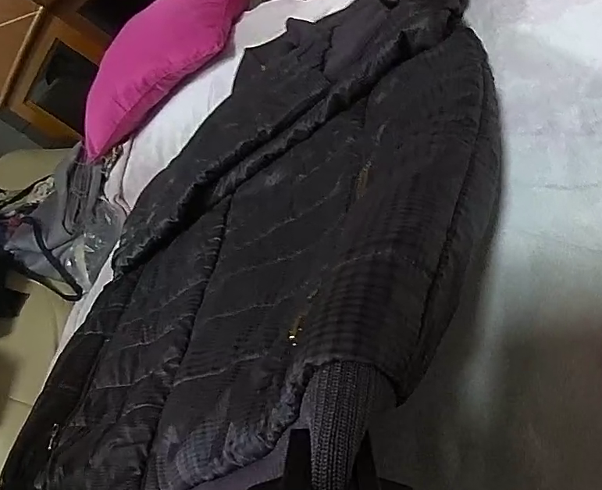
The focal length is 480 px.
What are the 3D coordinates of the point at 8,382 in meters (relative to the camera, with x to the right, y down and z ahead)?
(-0.570, 0.242, 0.775)

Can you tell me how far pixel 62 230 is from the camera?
2.830 ft

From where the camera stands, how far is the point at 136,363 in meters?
0.397

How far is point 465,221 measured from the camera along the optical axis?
7.26 inches

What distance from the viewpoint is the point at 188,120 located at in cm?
79.6

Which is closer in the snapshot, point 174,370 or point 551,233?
point 551,233

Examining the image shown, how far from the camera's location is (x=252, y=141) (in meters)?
0.419

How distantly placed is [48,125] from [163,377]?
119.6cm

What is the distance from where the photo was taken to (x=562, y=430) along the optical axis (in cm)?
14.9

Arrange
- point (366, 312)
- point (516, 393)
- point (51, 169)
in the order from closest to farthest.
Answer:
point (366, 312) → point (516, 393) → point (51, 169)

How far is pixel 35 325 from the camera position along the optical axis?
0.857 meters

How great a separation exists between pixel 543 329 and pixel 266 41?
2.108 ft

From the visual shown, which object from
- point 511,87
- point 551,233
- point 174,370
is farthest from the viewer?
point 174,370

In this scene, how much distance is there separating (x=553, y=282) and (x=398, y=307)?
8.6 cm

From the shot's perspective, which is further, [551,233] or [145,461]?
[145,461]

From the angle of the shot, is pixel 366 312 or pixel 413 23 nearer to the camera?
pixel 366 312

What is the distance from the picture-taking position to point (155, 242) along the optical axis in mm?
517

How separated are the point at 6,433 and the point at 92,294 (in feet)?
1.047

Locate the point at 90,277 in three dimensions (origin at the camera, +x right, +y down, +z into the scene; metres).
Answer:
(-0.411, 0.052, 0.873)

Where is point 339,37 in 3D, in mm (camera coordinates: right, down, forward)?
(33, -192, 413)

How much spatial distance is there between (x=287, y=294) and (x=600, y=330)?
175 mm

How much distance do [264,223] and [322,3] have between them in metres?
0.507

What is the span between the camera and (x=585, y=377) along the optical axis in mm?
152
